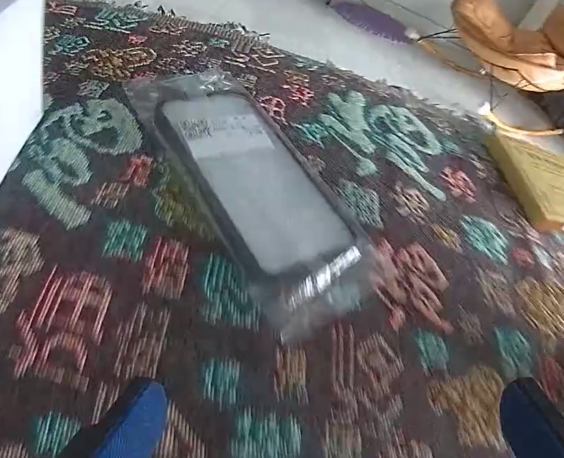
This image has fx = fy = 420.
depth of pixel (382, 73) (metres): 1.69
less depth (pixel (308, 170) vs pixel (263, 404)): pixel (263, 404)
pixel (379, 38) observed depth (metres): 1.98
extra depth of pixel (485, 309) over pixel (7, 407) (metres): 0.12
